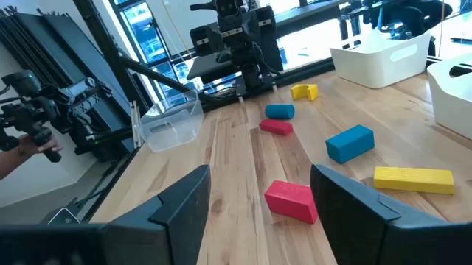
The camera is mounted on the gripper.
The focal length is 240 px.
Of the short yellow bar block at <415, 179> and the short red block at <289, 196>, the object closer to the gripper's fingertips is the short red block.
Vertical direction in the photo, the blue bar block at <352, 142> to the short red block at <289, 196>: down.
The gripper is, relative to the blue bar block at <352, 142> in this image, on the left.
